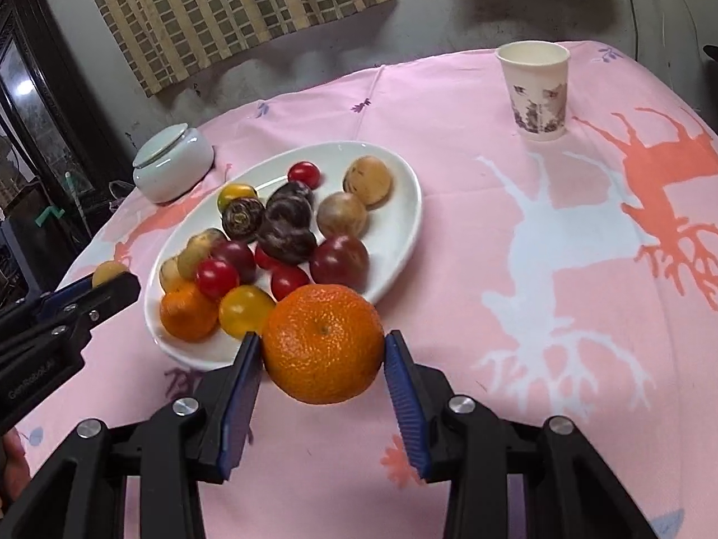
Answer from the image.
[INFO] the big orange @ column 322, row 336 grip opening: 4.2 cm
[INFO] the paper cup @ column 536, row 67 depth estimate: 21.4 cm
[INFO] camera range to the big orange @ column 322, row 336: 11.3 cm
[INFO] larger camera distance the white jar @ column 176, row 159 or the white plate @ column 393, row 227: The white jar
